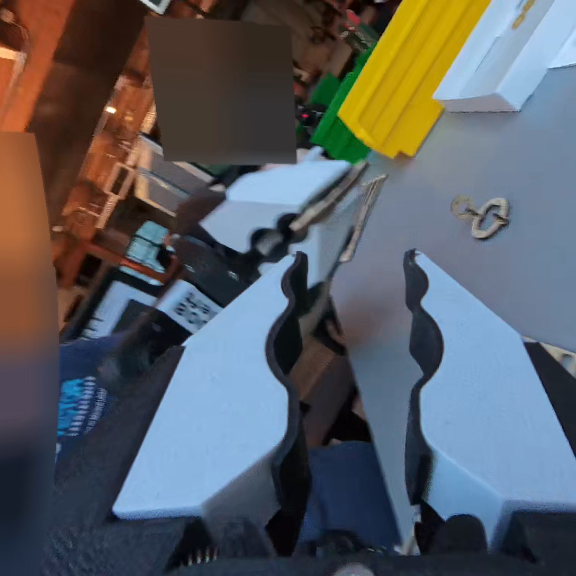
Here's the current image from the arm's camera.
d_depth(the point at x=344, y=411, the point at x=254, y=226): 44.8 cm
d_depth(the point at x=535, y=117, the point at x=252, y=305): 26.0 cm
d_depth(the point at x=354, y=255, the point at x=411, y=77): 9.5 cm
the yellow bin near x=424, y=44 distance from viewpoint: 55.5 cm
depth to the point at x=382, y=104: 58.5 cm
